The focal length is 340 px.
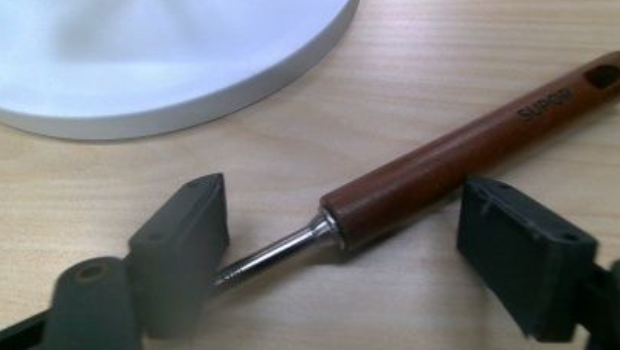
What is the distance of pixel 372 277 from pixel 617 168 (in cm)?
9.4

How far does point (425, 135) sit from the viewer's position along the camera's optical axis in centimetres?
12.2

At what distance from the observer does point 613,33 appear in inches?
5.72

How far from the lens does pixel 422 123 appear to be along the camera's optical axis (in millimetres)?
125

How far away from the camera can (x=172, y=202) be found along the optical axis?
0.252ft

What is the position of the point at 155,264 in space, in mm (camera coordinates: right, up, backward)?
(-28, -16, -62)

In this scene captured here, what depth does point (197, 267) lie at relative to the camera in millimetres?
72

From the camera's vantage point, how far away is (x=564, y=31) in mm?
146

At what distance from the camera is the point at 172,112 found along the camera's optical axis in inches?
4.71

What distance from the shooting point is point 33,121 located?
0.12 meters

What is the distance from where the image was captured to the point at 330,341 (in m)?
0.09

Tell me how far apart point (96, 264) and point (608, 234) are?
13.9 cm

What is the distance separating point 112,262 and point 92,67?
0.10 metres

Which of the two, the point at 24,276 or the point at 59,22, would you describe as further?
the point at 59,22

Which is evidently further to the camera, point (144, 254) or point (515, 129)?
point (515, 129)

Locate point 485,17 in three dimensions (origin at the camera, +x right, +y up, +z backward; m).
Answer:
(0.081, 0.072, -0.152)

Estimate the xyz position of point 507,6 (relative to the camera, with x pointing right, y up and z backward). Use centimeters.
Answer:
(9.2, 7.9, -15.5)

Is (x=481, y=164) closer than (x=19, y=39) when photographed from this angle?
Yes

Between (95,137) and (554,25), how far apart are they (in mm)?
197

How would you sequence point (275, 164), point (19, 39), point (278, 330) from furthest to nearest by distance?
point (19, 39) → point (275, 164) → point (278, 330)

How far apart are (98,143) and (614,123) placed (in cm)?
19.1

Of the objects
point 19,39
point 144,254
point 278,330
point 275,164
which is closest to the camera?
point 144,254

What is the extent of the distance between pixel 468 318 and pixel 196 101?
110mm
